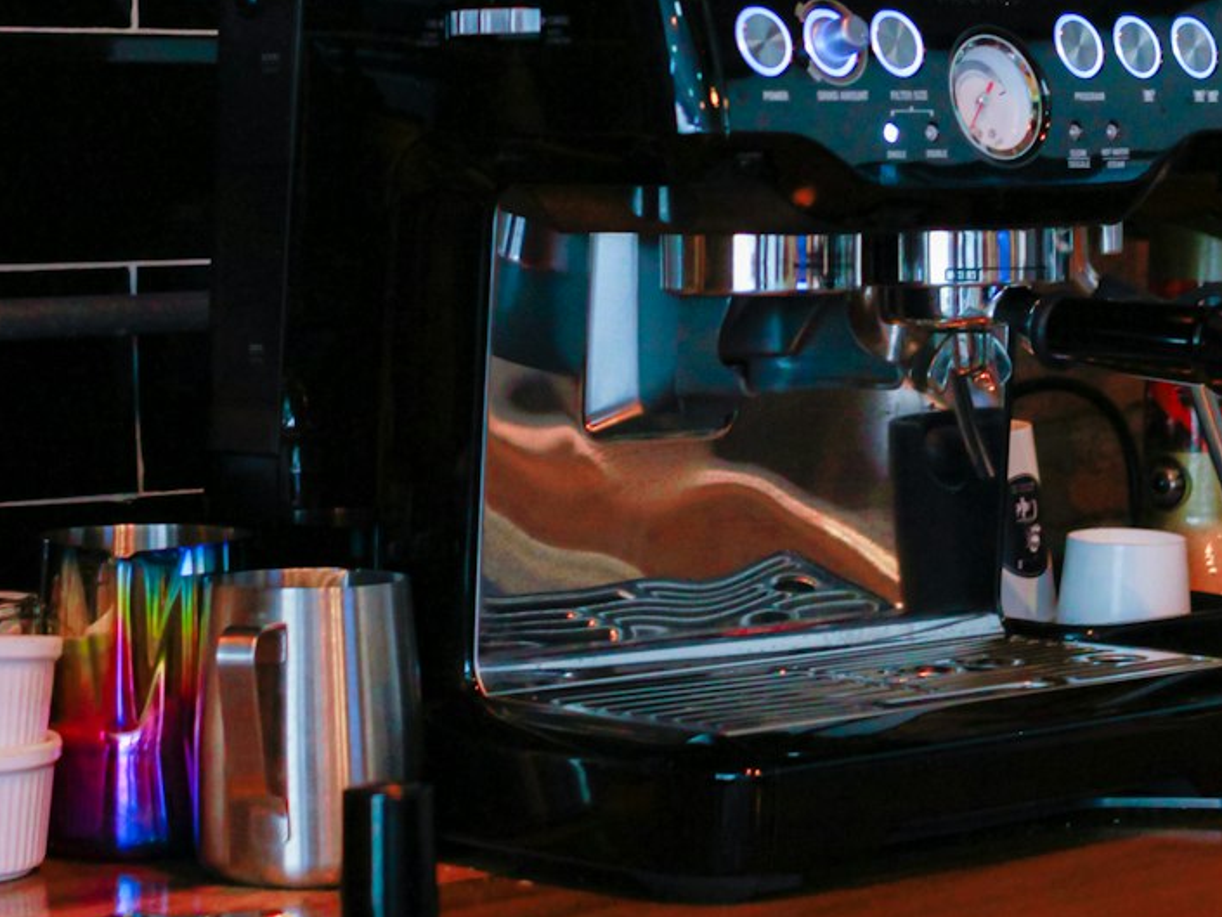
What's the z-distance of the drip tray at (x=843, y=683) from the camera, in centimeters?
173.8 cm.
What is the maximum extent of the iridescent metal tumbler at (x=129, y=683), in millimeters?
119 mm.
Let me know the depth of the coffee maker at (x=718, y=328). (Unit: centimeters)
178.1 cm.
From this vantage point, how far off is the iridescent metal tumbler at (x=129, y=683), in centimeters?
170.2 cm.
